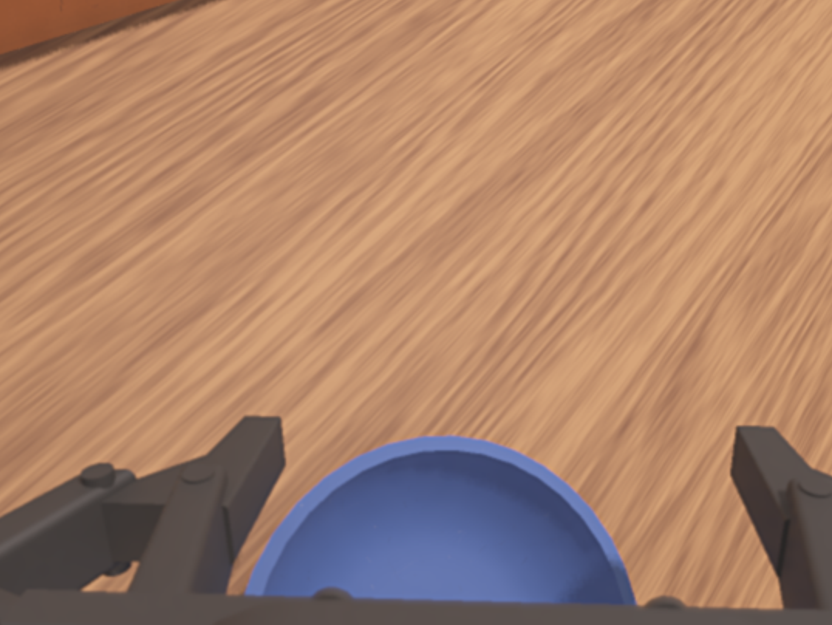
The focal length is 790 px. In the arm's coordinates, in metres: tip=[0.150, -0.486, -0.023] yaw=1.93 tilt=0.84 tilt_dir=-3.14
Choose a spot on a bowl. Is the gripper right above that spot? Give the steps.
Bowl: at (444, 531)
Spot straight below the gripper: (445, 483)
Gap right in the picture ≈ 0.002 m
Gap up in the picture ≈ -0.008 m
Picture right, in the arm's axes = (cos(yaw), sin(yaw)) = (cos(1.93), sin(1.93)) = (-0.352, 0.936)
Picture up, in the arm's axes = (-sin(yaw), cos(yaw)) = (-0.936, -0.352)
Move = gap right · picture right + gap up · picture up = 0.002 · (-0.352, 0.936) + (-0.008) · (-0.936, -0.352) = (0.007, 0.005) m
Target = tip + move = (0.150, -0.486) + (0.007, 0.005) = (0.157, -0.481) m
Distance to move = √(0.007² + 0.005²) = 0.009 m
Lined up (within 0.02 m)? 0.009 < 0.02, so yes
